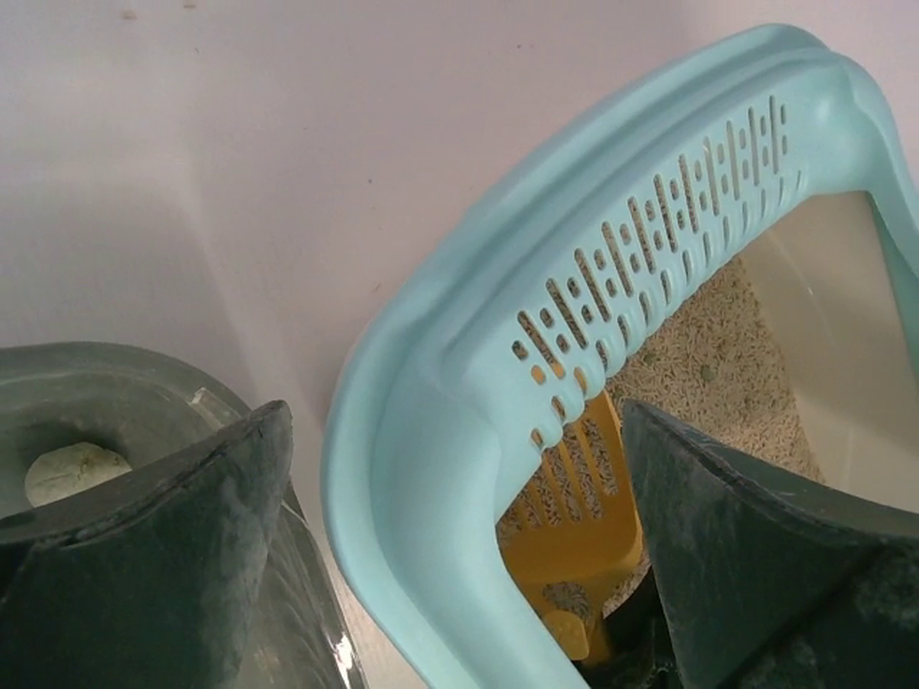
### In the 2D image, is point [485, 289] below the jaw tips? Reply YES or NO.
NO.

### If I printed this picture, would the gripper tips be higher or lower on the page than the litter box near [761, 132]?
The gripper tips are lower in the picture.

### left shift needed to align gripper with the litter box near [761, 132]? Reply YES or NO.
NO

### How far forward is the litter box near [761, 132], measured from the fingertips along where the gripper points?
123 mm from the fingertips.

